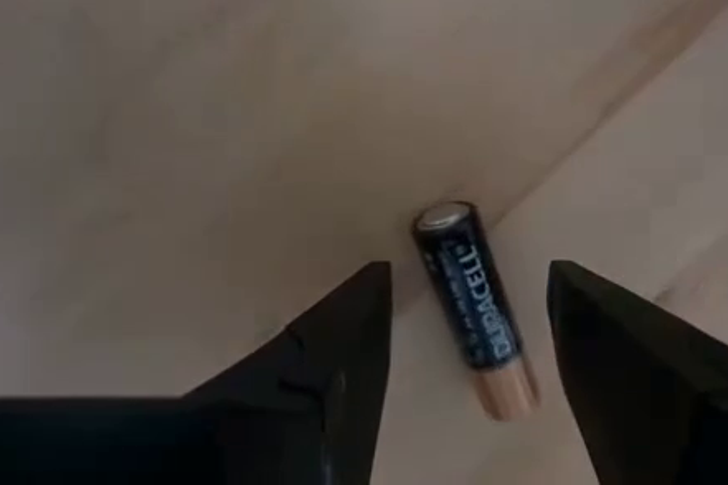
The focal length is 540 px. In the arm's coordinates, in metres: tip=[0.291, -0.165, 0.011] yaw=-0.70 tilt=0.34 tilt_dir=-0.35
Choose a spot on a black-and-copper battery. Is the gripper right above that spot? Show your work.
Black-and-copper battery: pixel (448, 226)
Spot straight below the gripper: (465, 285)
Error right in the image ≈ -0.003 m
Error up in the image ≈ 0.012 m
Image right, in the arm's axes = (cos(yaw), sin(yaw)) = (cos(-0.70), sin(-0.70)) = (0.765, -0.644)
Image up, in the arm's axes = (-sin(yaw), cos(yaw)) = (0.644, 0.765)
Move = error right · image right + error up · image up = -0.003 · (0.765, -0.644) + 0.012 · (0.644, 0.765) = (0.005, 0.011) m
Target = tip + move = (0.291, -0.165) + (0.005, 0.011) = (0.296, -0.154) m
Length of the move = √(0.005² + 0.011²) = 0.012 m
Lined up (within 0.02 m)? 0.012 < 0.02, so yes
